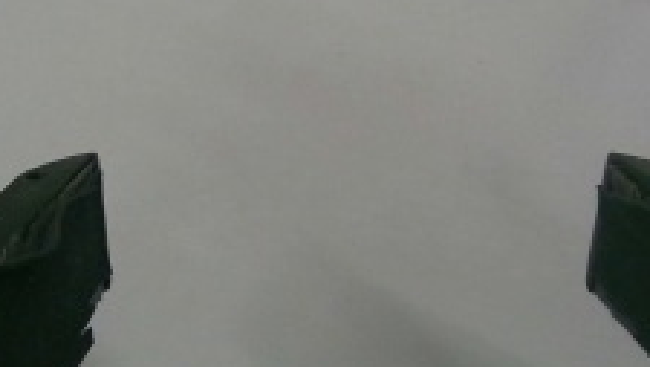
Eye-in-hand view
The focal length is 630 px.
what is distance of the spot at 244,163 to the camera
15.8 centimetres.
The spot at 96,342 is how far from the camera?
13.3 centimetres.
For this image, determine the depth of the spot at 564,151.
16.5 centimetres.
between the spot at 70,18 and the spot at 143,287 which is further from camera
The spot at 70,18.
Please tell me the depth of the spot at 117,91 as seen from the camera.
16.8 centimetres.
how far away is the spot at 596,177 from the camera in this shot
16.2 centimetres.
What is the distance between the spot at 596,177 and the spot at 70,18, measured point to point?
15.2 centimetres.
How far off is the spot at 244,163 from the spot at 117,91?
4.2 centimetres.
